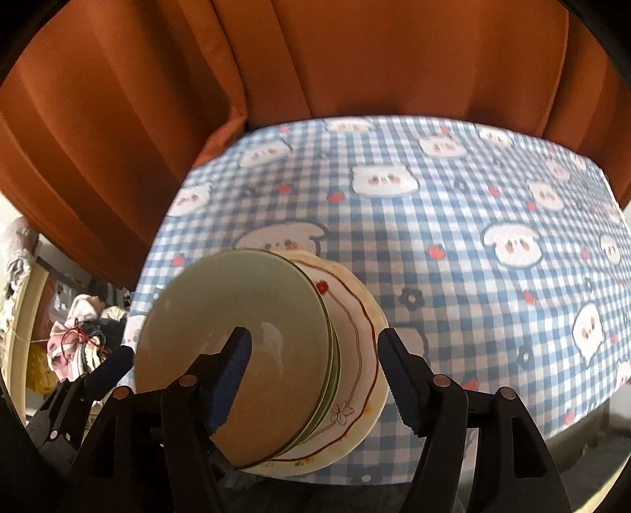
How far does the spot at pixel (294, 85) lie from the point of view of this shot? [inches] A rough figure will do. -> Around 14 in.
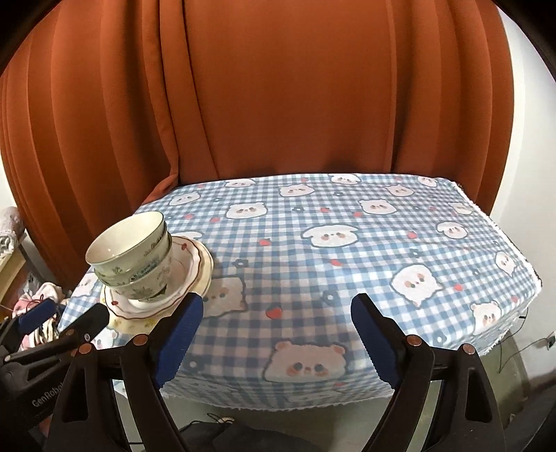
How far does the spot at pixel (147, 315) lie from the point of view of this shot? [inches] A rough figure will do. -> Around 9 in.
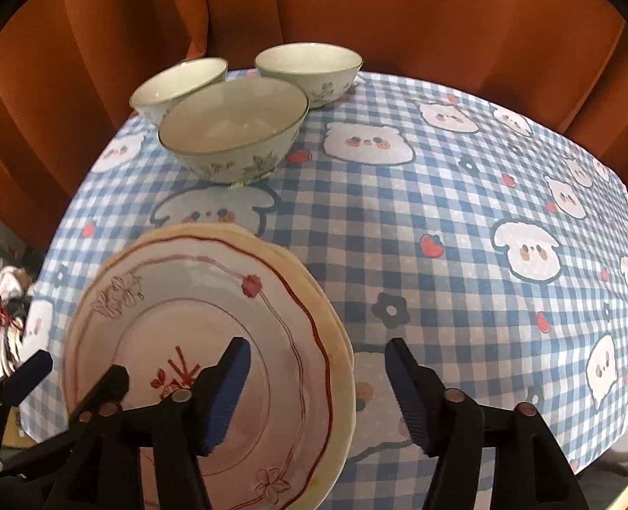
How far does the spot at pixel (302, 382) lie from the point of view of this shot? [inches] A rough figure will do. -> Around 5 in.
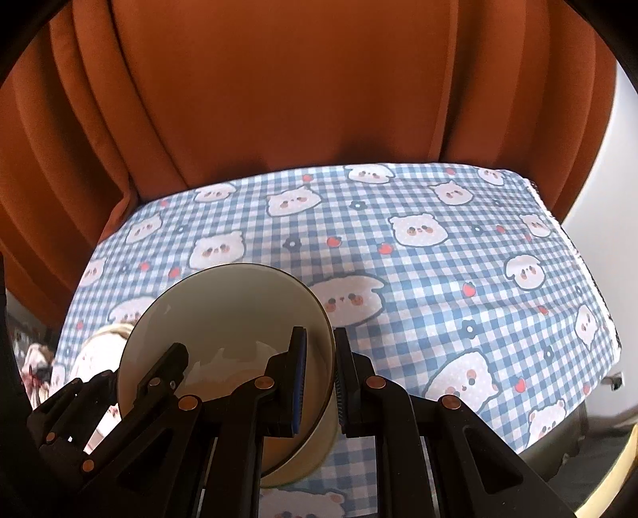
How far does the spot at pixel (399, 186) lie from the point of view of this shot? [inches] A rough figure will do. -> Around 18 in.
